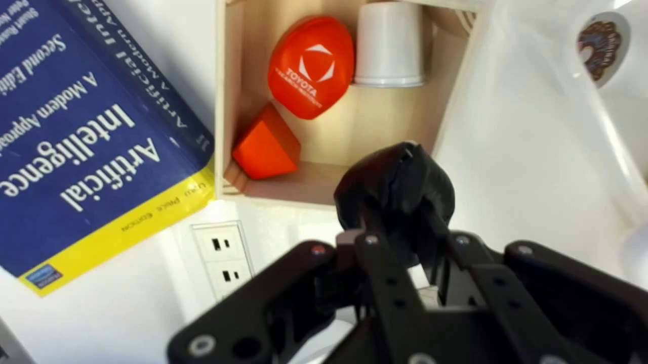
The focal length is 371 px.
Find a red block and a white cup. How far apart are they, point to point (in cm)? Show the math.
Red block: at (268, 144), depth ≈ 23.5 cm
White cup: at (389, 43), depth ≈ 21.1 cm
Difference across the image ≈ 9.1 cm
Depth difference = 23.5 - 21.1 = 2.4 cm
Straight-line distance = √(difference across the image² + depth difference²) = √(9.1² + 2.4²) = 9.4 cm
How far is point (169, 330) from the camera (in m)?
0.370
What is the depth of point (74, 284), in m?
0.342
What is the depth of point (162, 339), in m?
0.376
